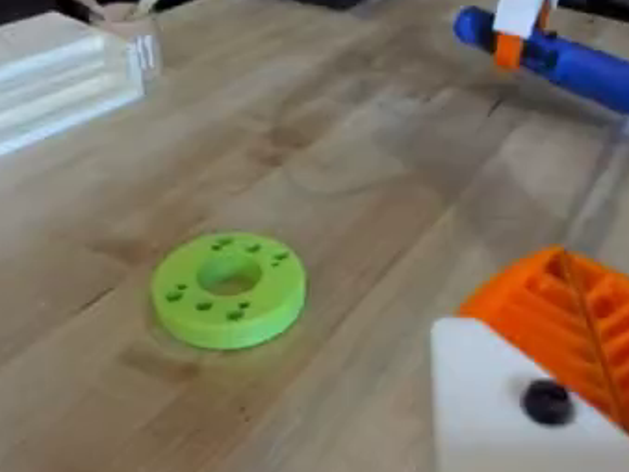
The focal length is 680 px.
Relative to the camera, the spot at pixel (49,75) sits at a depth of 59.8 cm.
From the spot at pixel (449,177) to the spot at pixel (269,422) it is 27.3 cm.
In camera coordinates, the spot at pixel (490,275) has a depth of 44.1 cm.
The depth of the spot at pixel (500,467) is 9.6 cm.
